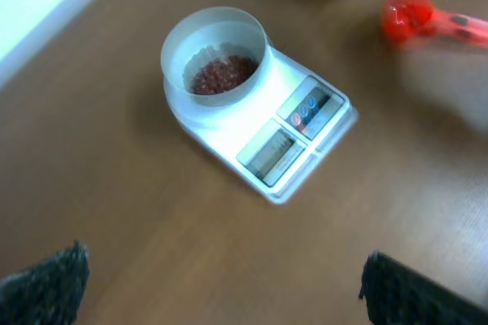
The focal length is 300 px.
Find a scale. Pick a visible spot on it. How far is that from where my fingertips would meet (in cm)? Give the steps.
Where the fingertips would meet: pixel (227, 266), depth ≈ 9.5 cm
Scale: pixel (269, 125), depth ≈ 35.3 cm
Forward = object depth - fingertip depth = 35.3 - 9.5 = 25.8 cm
Right of the fingertips ≈ 4.7 cm
Down from the fingertips ≈ -7.8 cm
Distance = √(forward² + right² + down²) = √(25.8² + 4.7² + (-7.8)²) = 27.4 cm
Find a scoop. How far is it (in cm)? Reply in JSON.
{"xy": [413, 20], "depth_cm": 37.1}
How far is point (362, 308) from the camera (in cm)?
29.4
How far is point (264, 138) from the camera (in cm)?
35.0
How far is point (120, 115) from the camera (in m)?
0.42
